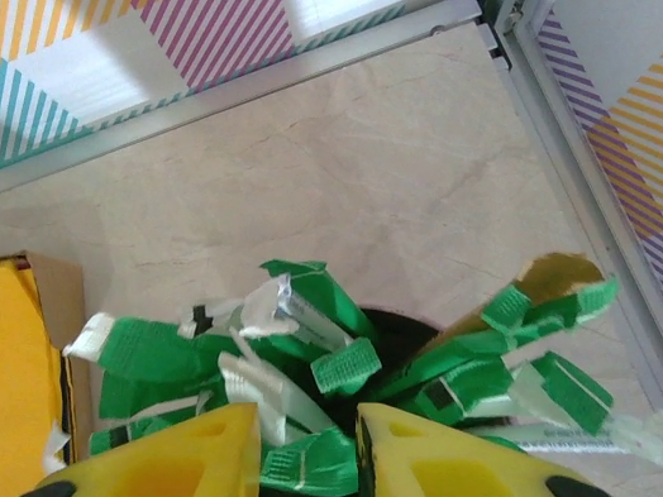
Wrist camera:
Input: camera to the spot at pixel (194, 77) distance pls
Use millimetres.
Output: about 369 mm
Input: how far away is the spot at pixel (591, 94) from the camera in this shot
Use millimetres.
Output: about 358 mm
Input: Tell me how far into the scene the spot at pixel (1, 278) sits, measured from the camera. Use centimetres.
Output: about 29 cm
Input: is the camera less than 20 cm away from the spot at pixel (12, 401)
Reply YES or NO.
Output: NO
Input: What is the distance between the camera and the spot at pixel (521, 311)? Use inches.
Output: about 4 in
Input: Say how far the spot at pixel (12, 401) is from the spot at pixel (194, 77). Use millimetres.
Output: about 254 mm
